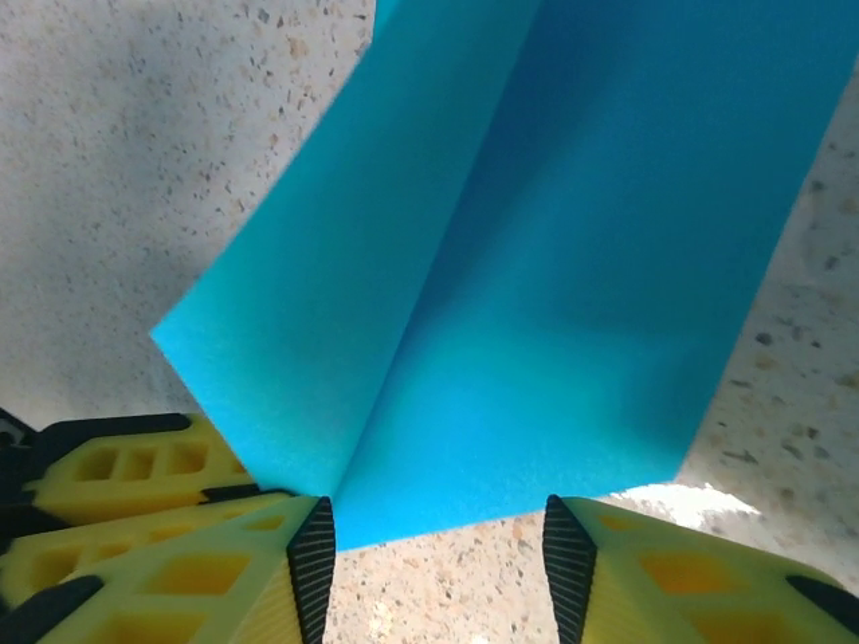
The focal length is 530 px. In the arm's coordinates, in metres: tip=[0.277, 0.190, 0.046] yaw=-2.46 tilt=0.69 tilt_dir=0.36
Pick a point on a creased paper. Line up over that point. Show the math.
Creased paper: at (537, 269)
Going straight down, the gripper lands at: (536, 445)
Offset right in the image ≈ -0.001 m
Offset up in the image ≈ 0.040 m
Image right, in the arm's axes = (cos(yaw), sin(yaw)) = (cos(-2.46), sin(-2.46)) = (-0.777, -0.630)
Image up, in the arm's axes = (-sin(yaw), cos(yaw)) = (0.630, -0.777)
Move = offset right · image right + offset up · image up = -0.001 · (-0.777, -0.630) + 0.040 · (0.630, -0.777) = (0.026, -0.030) m
Target = tip + move = (0.277, 0.190) + (0.026, -0.030) = (0.303, 0.160) m
Distance to move = √(0.026² + (-0.030)²) = 0.040 m
Lined up before moving (within 0.02 m)? 0.040 ≥ 0.02, so no
